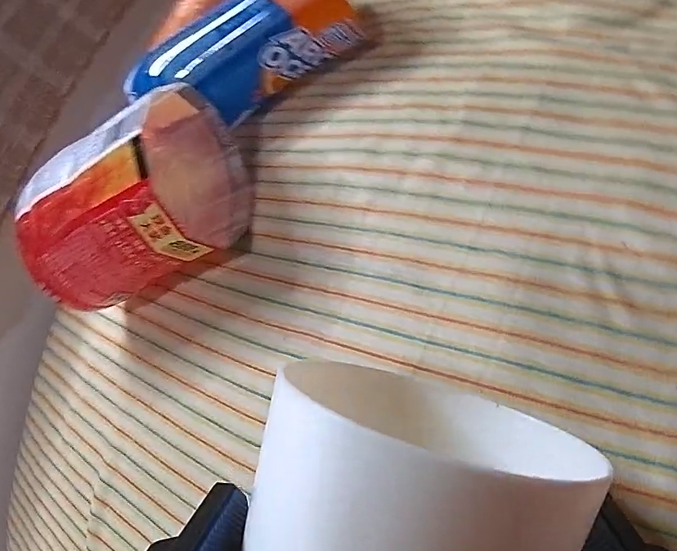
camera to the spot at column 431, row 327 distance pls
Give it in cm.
Approximately 16.7 cm
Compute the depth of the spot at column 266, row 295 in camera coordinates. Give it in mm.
Approximately 211 mm
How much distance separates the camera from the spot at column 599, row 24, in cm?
Approximately 18.6 cm
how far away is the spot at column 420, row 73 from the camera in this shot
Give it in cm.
Approximately 22.4 cm
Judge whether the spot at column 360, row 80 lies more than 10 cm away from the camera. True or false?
True
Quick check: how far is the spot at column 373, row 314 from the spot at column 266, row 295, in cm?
Approximately 5.3 cm
